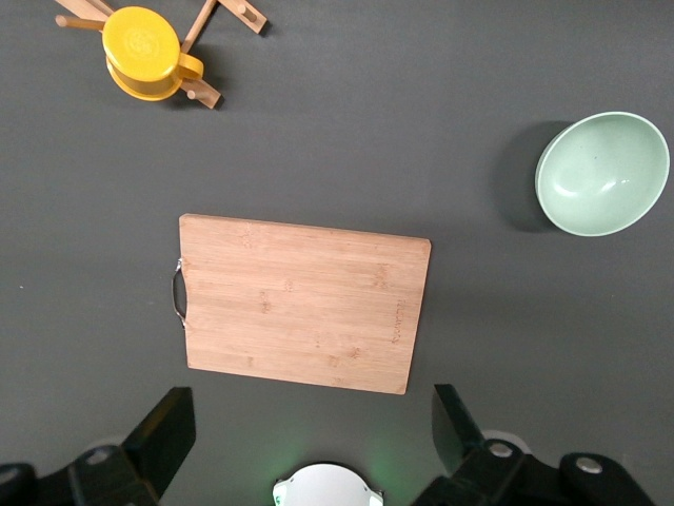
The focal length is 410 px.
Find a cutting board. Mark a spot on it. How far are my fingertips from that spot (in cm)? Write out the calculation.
Where the fingertips would meet: pixel (314, 411), depth ~ 16.4 cm
Cutting board: pixel (299, 307), depth ~ 57.0 cm
Forward = object depth - fingertip depth = 57.0 - 16.4 = 40.6 cm
Right of the fingertips ~ -4.6 cm
Down from the fingertips ~ 0.7 cm
Distance = sqrt(forward**2 + right**2 + down**2) = sqrt(40.6**2 + (-4.6)**2 + 0.7**2) = 40.9 cm
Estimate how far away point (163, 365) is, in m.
0.634
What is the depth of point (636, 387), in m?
0.585
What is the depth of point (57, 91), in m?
0.508
